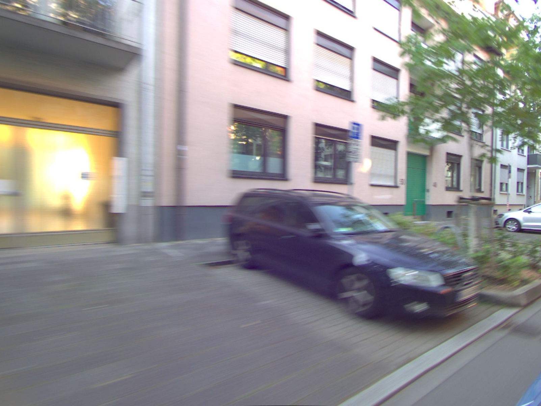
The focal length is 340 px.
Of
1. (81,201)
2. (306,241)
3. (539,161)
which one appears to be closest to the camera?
(306,241)

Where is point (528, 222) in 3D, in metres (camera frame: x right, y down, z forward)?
(11.16, 0.82, 13.96)

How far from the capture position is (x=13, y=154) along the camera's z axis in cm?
680

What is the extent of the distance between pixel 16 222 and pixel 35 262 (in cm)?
153

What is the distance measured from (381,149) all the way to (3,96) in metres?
12.5

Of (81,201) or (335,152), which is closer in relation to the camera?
(81,201)

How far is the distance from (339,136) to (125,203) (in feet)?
24.9

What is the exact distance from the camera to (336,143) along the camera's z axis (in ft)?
45.8

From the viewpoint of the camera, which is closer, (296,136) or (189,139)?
(189,139)

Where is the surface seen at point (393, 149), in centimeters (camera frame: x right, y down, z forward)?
(534, -224, 1429)

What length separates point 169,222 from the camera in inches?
324

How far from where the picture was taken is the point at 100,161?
773cm

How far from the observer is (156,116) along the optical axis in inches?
320

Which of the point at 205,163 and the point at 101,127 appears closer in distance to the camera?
the point at 101,127

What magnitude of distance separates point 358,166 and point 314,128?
2.58 meters

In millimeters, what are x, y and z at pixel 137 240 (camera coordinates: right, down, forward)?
(-3041, 834, 7873)

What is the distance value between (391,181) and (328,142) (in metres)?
3.15

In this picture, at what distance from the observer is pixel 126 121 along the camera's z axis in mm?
7718

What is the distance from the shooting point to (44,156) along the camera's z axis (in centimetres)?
704

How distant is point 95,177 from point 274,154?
6223mm

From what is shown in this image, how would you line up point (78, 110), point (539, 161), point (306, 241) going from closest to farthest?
point (306, 241) → point (78, 110) → point (539, 161)

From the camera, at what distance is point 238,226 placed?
6.59 m

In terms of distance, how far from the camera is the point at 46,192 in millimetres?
7165
